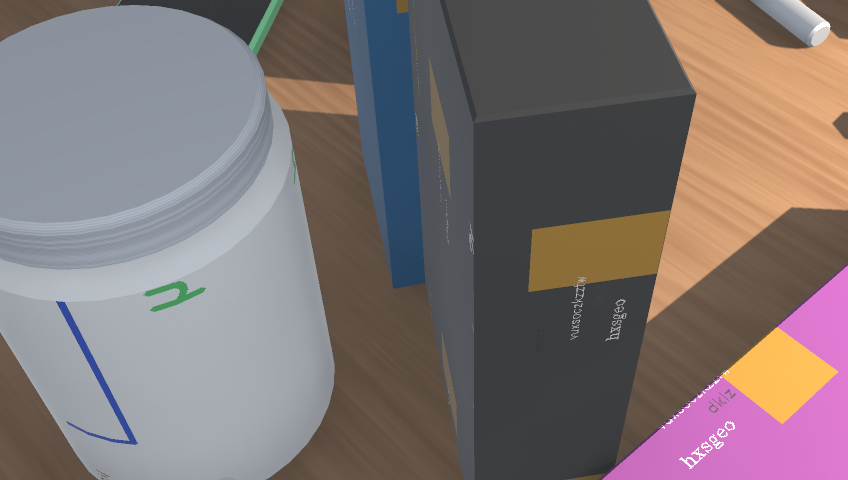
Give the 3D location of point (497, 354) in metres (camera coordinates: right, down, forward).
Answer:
(0.016, 0.025, 0.218)

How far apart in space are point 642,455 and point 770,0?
0.839ft

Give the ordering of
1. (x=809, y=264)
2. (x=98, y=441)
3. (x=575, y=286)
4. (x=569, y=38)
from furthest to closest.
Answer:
(x=809, y=264), (x=98, y=441), (x=575, y=286), (x=569, y=38)

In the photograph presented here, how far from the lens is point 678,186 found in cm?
37.7

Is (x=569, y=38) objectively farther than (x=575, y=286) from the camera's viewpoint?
No

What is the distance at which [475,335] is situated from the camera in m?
0.212

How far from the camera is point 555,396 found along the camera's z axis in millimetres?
235

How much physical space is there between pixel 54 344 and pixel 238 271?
47mm

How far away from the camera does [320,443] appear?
31.0cm

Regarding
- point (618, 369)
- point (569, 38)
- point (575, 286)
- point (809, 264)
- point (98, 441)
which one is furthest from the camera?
point (809, 264)

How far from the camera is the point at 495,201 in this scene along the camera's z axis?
181 millimetres

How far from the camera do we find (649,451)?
0.264 m

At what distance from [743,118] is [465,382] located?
0.212 m

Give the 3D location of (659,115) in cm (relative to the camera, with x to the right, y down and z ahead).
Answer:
(4.1, -2.2, 17.1)

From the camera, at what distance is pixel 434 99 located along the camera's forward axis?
22.5cm

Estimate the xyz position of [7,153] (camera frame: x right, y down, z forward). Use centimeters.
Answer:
(-9.3, -1.9, 22.0)

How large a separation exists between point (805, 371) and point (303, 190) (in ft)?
0.641

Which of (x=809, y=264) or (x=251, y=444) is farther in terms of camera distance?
(x=809, y=264)

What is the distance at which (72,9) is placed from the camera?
46.9 cm

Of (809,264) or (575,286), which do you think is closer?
(575,286)

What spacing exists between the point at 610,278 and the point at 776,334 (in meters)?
0.107

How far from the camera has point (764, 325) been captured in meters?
0.333

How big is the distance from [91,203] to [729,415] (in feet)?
0.575
